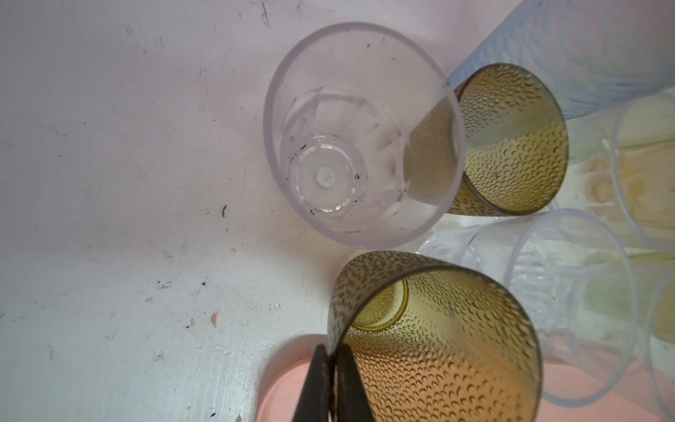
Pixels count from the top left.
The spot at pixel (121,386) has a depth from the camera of 14.7 centimetres.
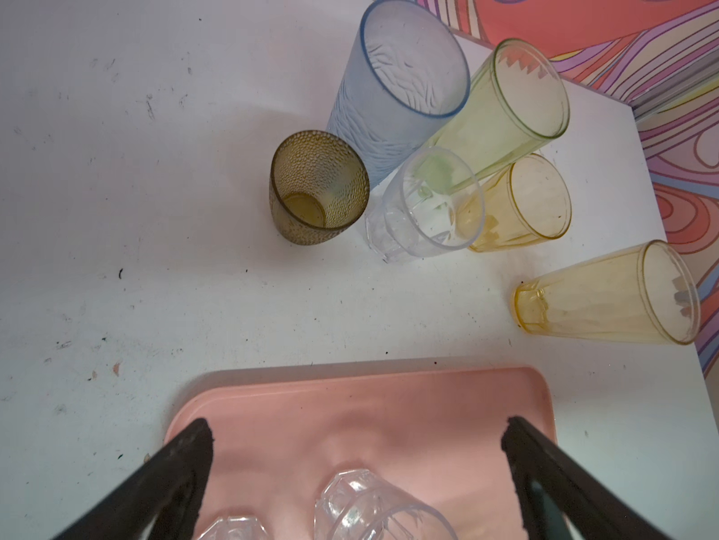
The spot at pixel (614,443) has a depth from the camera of 39.1 centimetres.
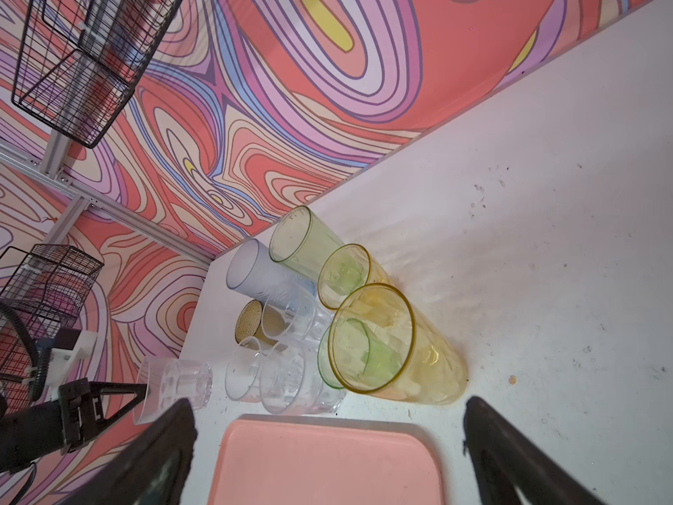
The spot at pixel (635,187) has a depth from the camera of 28.0 centimetres.
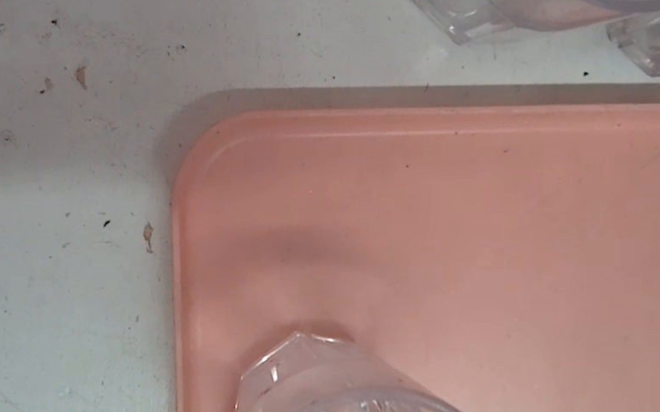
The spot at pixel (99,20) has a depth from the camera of 21.6 centimetres.
